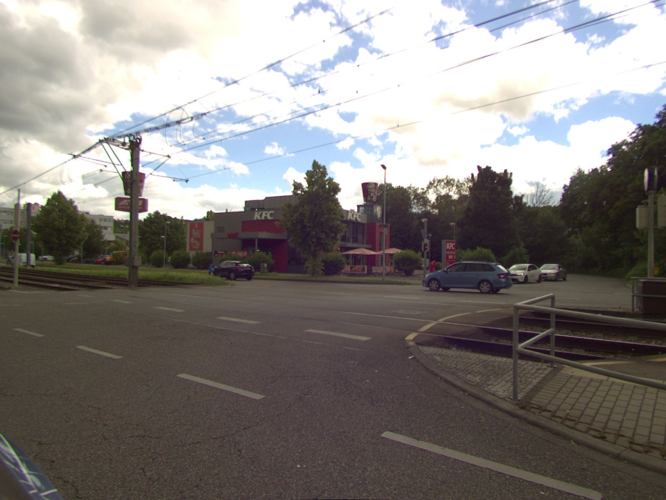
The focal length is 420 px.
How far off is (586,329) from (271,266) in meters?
38.3

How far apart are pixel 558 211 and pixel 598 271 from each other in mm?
22941

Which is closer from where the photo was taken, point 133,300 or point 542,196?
point 133,300

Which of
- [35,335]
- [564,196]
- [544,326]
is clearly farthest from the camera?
[564,196]

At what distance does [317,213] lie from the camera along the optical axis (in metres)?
33.7

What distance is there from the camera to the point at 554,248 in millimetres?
63126

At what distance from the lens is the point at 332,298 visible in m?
15.2

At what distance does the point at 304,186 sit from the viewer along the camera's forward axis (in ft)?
115

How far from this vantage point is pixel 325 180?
34.9 m

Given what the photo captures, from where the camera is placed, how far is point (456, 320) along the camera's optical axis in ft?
30.6

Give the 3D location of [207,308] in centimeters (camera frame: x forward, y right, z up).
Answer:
(1231, -368, -166)

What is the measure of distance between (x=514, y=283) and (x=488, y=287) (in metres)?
1.10

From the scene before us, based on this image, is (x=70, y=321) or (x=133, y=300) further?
(x=133, y=300)

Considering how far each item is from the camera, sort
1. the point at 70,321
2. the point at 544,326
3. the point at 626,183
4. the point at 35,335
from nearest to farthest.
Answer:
the point at 35,335 → the point at 544,326 → the point at 70,321 → the point at 626,183

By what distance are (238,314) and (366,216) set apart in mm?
46820

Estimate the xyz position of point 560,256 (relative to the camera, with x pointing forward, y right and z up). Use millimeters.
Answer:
(60710, 33762, -932)

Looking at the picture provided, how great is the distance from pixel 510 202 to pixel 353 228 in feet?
66.7

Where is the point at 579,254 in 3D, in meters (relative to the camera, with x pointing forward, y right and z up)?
(56.58, 34.15, -0.66)

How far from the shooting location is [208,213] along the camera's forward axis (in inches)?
3101

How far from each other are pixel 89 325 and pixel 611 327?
1147cm

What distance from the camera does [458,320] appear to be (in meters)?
9.26

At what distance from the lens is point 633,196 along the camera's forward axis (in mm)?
35555
